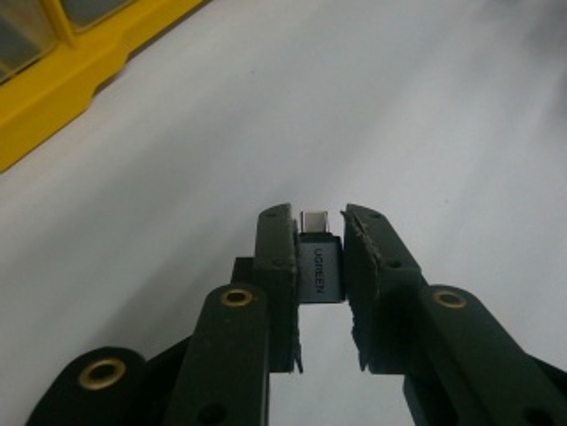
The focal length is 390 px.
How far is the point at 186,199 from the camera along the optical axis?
18.0 cm

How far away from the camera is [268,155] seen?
19.8 cm

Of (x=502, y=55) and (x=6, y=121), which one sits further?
(x=502, y=55)

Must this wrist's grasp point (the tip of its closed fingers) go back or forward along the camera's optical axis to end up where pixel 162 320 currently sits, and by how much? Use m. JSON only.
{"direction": "forward", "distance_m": 0.044}

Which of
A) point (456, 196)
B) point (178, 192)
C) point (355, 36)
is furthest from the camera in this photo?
point (355, 36)

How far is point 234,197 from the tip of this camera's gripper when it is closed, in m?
0.080

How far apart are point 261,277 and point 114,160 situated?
0.135 m

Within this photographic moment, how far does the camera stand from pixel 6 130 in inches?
6.21

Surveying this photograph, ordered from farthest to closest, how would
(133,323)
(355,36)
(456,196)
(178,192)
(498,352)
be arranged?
(355,36), (456,196), (178,192), (133,323), (498,352)

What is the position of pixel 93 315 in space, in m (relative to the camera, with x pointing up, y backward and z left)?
(-0.041, -0.154, 0.077)

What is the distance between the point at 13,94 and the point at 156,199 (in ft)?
0.234

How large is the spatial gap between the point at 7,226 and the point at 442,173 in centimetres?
21.2

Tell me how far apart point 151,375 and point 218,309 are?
1.5 cm

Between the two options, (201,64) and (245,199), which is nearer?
(245,199)

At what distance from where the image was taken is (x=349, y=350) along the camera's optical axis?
166mm

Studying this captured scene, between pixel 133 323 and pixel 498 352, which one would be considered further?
pixel 133 323

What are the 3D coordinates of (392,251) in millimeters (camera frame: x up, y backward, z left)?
(-8, -82, -23)

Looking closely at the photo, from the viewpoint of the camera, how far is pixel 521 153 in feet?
0.742

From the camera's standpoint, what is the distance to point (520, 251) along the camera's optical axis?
0.199m

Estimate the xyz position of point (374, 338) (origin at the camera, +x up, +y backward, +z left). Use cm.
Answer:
(-2.5, -7.7, -1.8)

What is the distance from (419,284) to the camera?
7.6cm

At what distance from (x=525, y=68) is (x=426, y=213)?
0.475 ft

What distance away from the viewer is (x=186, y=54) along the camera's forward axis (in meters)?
0.216

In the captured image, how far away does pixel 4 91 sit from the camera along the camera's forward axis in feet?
0.522

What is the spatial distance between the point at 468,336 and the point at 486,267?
5.92 inches

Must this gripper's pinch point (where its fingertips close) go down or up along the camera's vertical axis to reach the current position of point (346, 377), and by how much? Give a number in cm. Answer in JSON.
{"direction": "down", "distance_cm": 6.1}

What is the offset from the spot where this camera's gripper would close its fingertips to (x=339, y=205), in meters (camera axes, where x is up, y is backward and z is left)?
(0.012, -0.080, -0.018)
